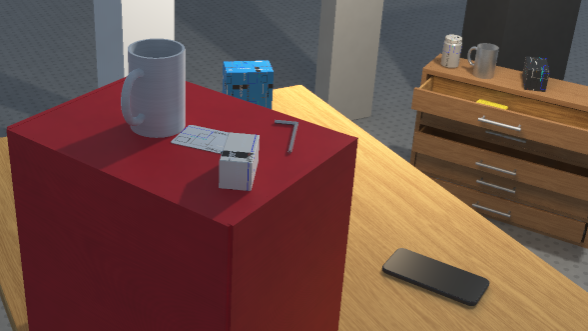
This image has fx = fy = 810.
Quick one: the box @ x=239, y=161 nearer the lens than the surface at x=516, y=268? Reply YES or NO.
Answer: YES
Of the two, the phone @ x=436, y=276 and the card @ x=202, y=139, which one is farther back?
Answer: the phone
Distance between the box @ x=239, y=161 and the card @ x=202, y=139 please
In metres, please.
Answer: approx. 0.128 meters
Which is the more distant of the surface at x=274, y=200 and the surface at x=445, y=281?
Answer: the surface at x=445, y=281
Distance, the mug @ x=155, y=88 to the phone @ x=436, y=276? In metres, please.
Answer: approx. 0.612 meters
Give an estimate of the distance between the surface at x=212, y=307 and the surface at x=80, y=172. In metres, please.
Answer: approx. 0.216 meters
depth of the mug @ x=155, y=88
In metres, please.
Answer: approx. 0.939 meters
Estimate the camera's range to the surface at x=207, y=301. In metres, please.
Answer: approx. 0.874 meters
